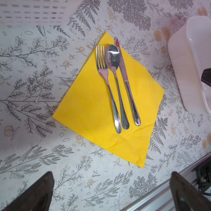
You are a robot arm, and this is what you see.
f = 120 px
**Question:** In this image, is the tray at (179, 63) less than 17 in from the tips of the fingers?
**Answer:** yes

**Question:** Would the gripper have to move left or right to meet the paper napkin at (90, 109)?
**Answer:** left

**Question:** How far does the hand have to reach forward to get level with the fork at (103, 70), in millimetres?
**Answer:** 186 mm

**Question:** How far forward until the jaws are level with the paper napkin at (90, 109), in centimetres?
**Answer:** 13.7 cm

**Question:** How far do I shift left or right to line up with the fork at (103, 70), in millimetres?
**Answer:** left: 15 mm

